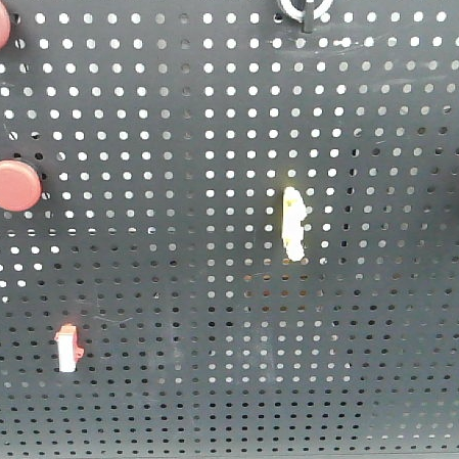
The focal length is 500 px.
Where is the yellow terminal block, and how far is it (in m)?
(292, 231), 0.367 m
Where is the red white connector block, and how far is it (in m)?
(70, 351), 0.437 m
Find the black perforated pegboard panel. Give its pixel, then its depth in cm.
(131, 228), 40.4 cm
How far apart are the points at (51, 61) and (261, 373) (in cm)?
31.9
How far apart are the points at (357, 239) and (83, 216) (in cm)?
22.2
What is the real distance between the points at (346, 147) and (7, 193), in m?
0.252
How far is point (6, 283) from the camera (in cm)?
42.5
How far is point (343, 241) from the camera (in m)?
0.415
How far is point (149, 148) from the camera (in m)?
0.375
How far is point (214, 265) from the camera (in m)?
0.425
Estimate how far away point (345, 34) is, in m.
0.345
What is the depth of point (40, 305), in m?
0.435
